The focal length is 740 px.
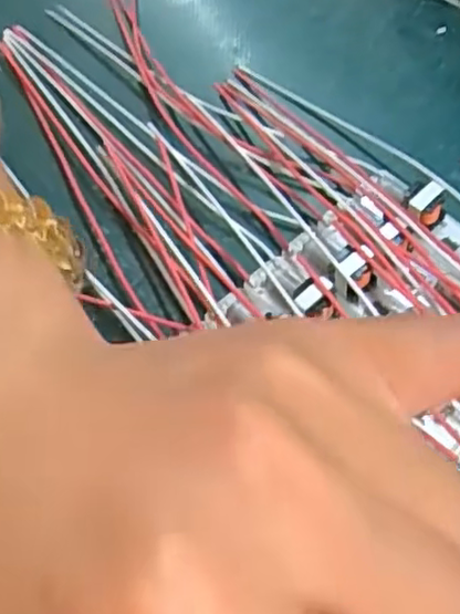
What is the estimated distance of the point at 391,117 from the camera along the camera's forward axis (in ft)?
0.765

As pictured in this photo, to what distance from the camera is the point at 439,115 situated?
0.770 ft

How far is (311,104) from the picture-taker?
23.9 centimetres

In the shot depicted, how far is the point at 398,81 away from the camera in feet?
0.801

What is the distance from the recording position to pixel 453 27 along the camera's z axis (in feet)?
0.821

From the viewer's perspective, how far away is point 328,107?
0.777 ft

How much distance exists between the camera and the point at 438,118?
234mm
